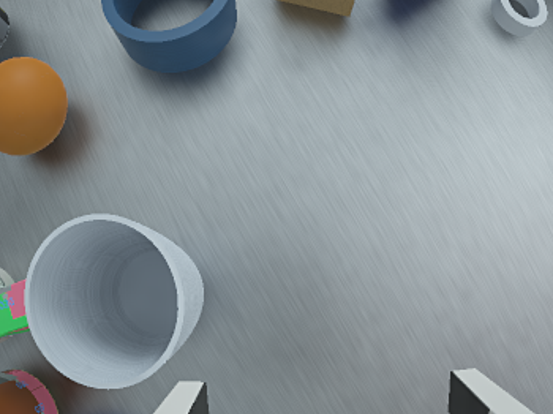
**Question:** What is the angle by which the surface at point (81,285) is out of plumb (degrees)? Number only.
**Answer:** 4

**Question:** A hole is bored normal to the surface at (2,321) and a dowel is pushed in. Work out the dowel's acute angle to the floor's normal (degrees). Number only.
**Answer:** 0

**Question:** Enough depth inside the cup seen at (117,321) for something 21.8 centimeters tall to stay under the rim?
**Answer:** no

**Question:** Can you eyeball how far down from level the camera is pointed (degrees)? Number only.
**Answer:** 82

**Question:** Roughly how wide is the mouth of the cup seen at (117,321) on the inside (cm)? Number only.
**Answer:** 7.2

